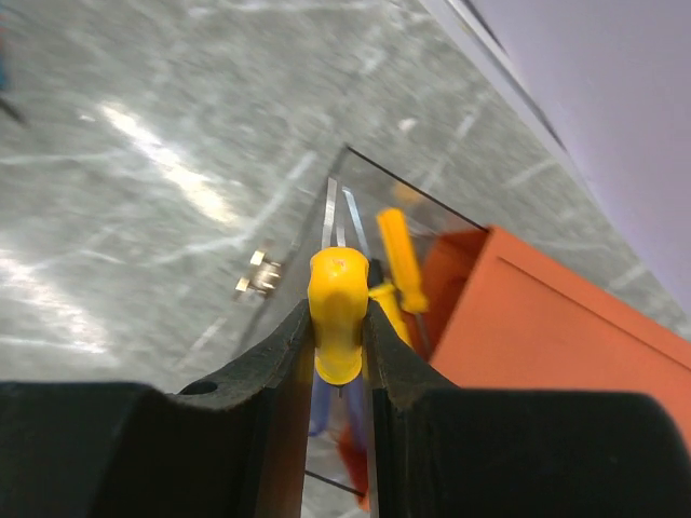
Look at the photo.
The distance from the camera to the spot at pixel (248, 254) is 34 cm.
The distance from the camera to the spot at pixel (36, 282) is 31 cm.
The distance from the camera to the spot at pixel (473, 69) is 39 cm.
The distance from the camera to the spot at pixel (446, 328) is 22 cm.
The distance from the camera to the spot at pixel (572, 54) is 35 cm.
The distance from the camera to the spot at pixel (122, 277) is 32 cm.
